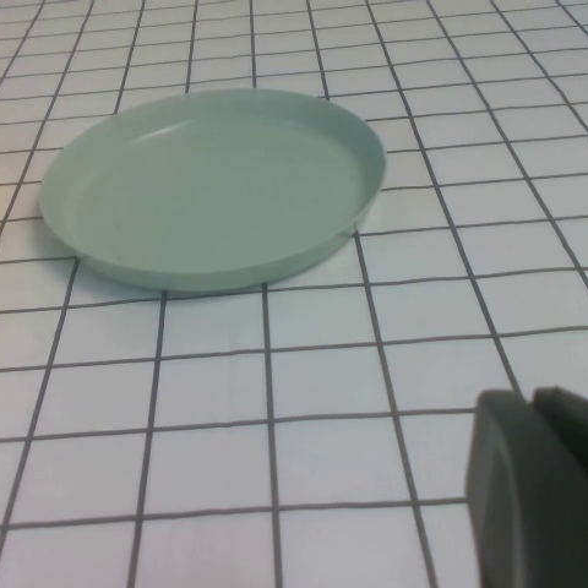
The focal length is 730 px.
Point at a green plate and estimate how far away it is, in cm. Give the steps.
Pixel: (213, 183)
Opposite edges: (42, 213), (384, 169)
Size in the image = sqrt((384 - 42)^2 + (213 - 169)^2) = 345 px
Physical size ≈ 18.4 cm
Distance from the camera = focal length * physical size / size in the image = 730 * 18.4 / 345 = 38.9 cm
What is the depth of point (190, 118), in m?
0.469
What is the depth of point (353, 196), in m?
0.397
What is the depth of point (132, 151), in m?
0.450
